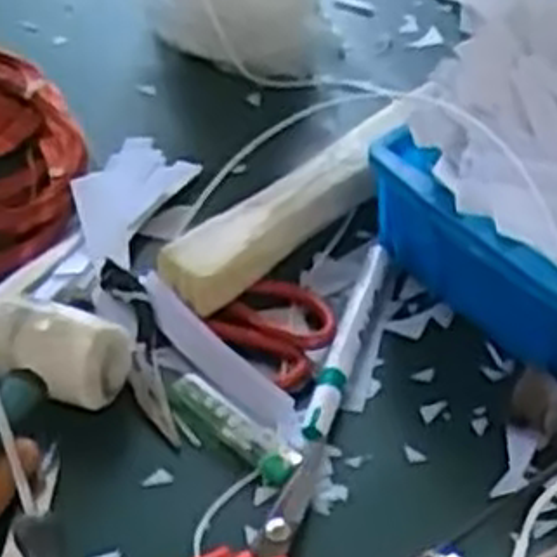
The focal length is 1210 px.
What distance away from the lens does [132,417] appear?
63.8cm

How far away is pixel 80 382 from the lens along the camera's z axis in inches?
24.51

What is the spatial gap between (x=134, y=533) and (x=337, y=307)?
18.5 centimetres

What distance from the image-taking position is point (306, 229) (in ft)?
2.325

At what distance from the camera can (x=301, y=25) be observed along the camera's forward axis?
2.725ft

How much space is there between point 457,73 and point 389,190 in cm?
7.9

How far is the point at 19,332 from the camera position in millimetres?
621

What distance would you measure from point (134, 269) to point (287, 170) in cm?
10.8

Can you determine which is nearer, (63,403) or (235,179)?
(63,403)

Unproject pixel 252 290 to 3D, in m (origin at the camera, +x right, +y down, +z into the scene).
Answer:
(-0.015, 0.007, 0.690)

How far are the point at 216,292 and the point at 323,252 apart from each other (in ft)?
0.271

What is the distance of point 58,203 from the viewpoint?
738 millimetres

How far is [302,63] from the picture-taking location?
2.800 feet

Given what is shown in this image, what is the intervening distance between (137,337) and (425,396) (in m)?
0.159

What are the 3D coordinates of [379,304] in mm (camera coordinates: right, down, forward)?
(58, 15, 688)

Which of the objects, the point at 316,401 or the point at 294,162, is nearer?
the point at 316,401

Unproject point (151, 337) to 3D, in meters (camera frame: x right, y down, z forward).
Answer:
(-0.069, 0.032, 0.658)

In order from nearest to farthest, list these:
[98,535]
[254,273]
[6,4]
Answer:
1. [98,535]
2. [254,273]
3. [6,4]

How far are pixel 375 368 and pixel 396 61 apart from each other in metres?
0.296

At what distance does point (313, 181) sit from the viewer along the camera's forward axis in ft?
2.339

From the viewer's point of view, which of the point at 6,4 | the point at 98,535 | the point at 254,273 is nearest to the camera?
the point at 98,535

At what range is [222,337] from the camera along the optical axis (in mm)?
663
